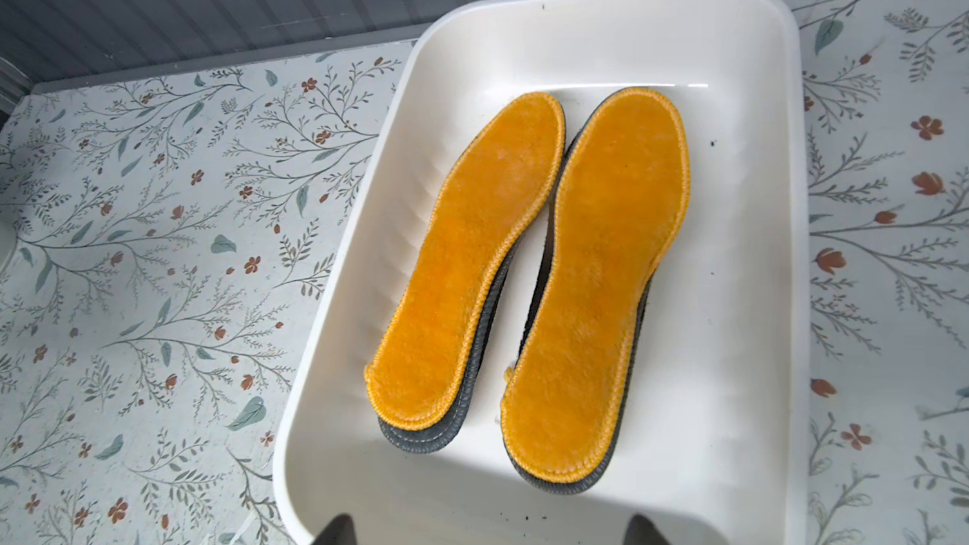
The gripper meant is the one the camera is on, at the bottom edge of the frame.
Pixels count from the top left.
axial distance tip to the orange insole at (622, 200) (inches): 8.1
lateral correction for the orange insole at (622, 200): right
